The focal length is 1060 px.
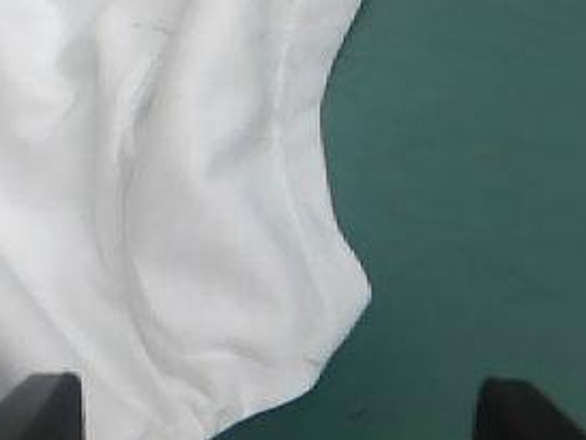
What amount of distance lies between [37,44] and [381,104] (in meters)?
0.102

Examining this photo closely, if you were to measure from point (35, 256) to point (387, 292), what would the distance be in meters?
0.101

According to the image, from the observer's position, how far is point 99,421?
0.290 meters

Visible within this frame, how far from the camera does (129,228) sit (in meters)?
0.299

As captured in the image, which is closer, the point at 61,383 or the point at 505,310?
the point at 61,383

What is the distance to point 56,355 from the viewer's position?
0.982 ft

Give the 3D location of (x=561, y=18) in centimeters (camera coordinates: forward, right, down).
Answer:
(31.1, 7.8, -5.9)

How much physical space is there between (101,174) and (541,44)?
0.134 meters

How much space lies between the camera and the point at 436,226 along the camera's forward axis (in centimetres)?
30.6

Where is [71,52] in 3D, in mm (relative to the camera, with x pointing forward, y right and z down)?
(308, -65, -49)

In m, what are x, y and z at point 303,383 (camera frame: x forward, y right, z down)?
(0.297, 0.003, 0.045)

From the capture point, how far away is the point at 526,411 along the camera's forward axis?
0.110 m

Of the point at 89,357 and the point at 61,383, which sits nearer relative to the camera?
the point at 61,383

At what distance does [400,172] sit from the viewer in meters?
0.307

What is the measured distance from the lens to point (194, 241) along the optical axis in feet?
0.957

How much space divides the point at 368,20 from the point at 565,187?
0.075 m

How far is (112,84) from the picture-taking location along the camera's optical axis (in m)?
0.307

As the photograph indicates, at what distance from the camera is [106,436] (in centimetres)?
28.9

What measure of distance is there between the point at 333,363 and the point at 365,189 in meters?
0.051
